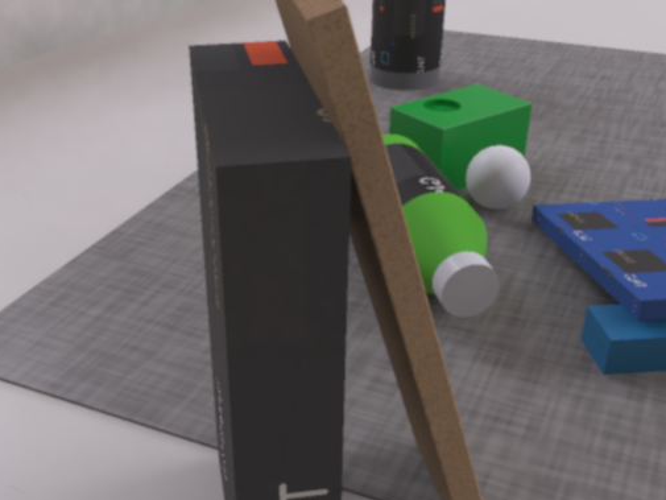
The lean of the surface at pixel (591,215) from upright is 81°.
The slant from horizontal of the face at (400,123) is 90°.
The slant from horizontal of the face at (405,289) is 90°.
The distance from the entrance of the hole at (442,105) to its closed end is 0.5 cm.
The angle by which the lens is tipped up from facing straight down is 62°.
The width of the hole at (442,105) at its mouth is 2.6 cm.
